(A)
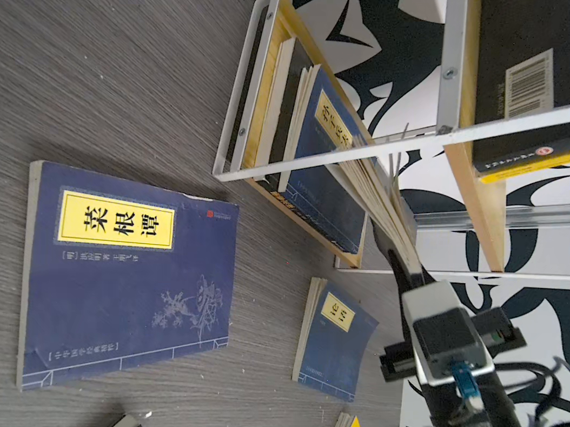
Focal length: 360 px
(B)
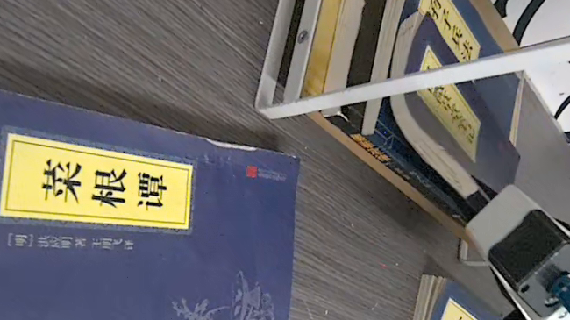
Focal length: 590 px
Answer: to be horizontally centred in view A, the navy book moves right.
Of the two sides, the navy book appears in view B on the left.
